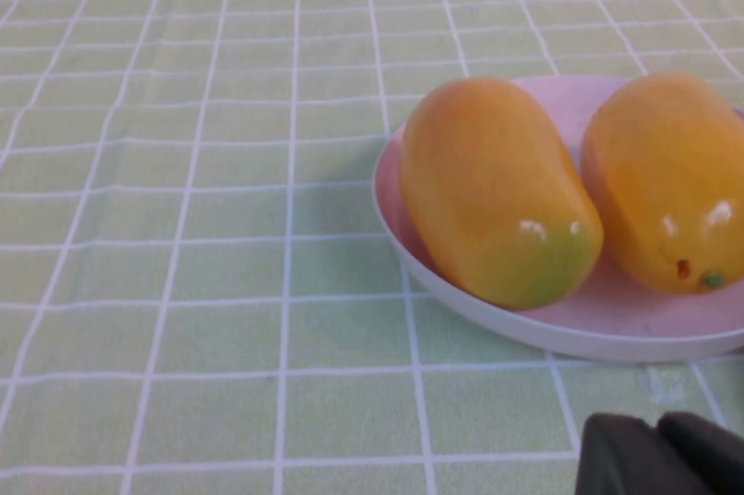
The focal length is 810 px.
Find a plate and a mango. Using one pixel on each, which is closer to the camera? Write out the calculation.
Plate: at (612, 319), depth ~ 30.1 cm
Mango: at (499, 207), depth ~ 27.1 cm
Depths: 27.1 < 30.1
Closer to the camera: mango
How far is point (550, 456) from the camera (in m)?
0.26
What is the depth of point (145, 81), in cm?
46.6
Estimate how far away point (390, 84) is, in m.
0.45
